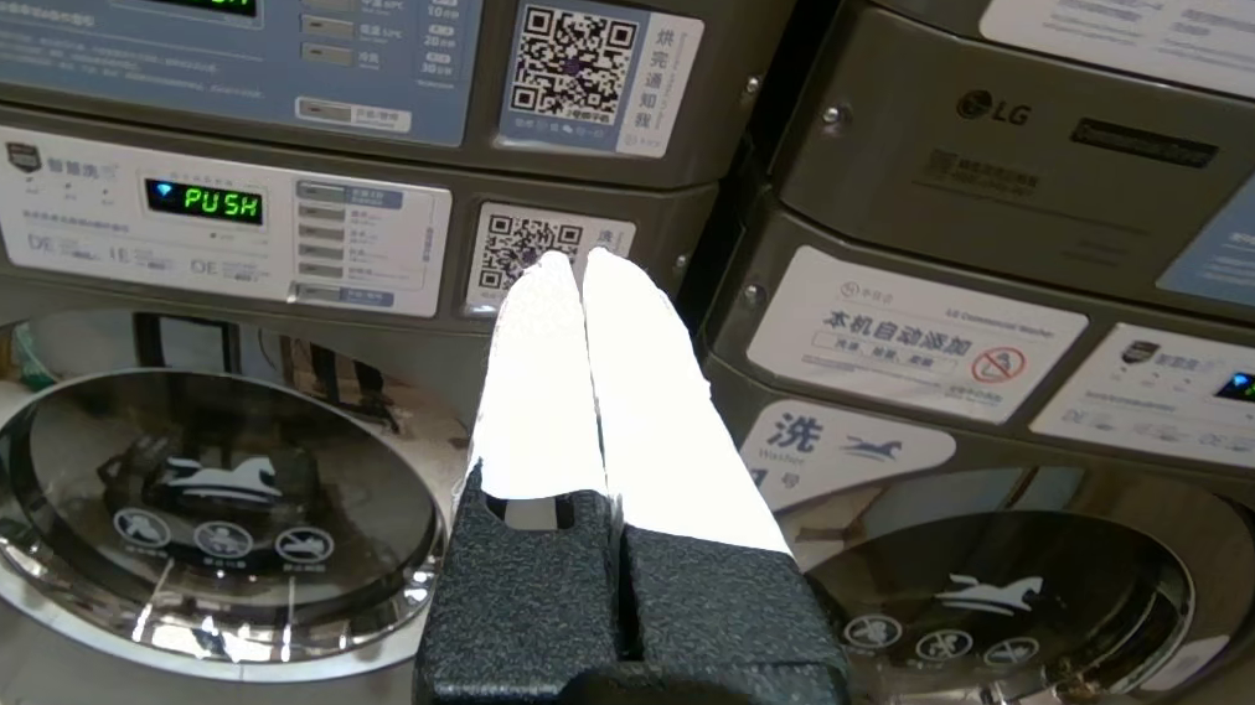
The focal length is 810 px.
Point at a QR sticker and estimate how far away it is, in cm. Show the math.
Pixel: (578, 45)
Edge pixels: (517, 55), (628, 75)
Span in the image = √((628 − 517)² + (75 − 55)²) = 113 px
Real span ≈ 6.3 cm
Depth = focal length × real span / span in the image = 810 × 6.3 / 113 = 45.2 cm
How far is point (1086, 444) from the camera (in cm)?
59.6
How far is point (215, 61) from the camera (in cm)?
43.2
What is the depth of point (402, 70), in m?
0.437
